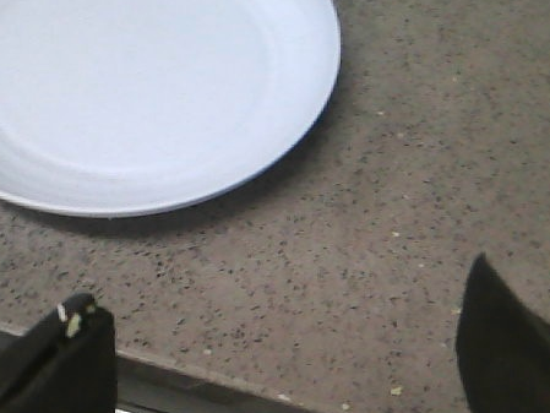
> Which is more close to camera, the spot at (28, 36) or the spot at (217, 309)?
The spot at (217, 309), it seems.
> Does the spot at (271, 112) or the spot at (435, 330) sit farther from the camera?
The more distant is the spot at (271, 112).
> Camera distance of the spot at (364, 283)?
Maybe 11.0 in.
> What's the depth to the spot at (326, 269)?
Its depth is about 11.1 in.
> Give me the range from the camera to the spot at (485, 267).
The depth is 4.8 in.
